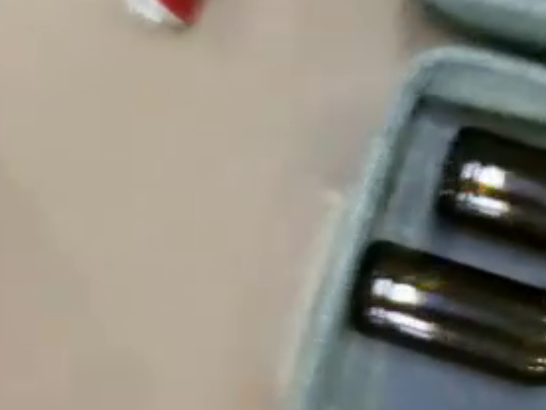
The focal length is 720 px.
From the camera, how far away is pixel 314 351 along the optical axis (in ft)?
1.12

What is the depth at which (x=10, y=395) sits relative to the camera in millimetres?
485

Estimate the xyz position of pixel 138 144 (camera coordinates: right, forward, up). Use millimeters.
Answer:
(-88, 464, 40)

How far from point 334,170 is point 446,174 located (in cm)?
8.0

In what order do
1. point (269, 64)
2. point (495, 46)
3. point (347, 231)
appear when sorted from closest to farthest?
point (347, 231) < point (495, 46) < point (269, 64)

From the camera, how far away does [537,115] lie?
35.0cm

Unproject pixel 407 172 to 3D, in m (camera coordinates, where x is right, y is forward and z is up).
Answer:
(0.077, 0.409, 0.019)

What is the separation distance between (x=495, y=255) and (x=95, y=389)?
27.6 centimetres

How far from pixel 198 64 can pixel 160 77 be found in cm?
2.7

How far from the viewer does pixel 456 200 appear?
36.6 centimetres

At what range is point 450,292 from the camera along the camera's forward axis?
1.174 feet

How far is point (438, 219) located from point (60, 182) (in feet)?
0.83

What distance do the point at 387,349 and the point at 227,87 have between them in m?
0.19

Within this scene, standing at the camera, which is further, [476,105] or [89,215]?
[89,215]

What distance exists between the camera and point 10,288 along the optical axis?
48.7cm

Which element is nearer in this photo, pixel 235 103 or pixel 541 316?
pixel 541 316

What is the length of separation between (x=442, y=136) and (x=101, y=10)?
0.816 feet

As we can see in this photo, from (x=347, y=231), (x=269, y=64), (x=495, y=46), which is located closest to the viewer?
(x=347, y=231)

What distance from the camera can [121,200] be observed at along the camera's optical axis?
1.527 feet

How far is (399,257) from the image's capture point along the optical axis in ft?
1.21

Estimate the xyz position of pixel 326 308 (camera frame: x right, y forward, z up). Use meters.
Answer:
(0.025, 0.341, -0.050)

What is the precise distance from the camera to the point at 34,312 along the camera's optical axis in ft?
1.58
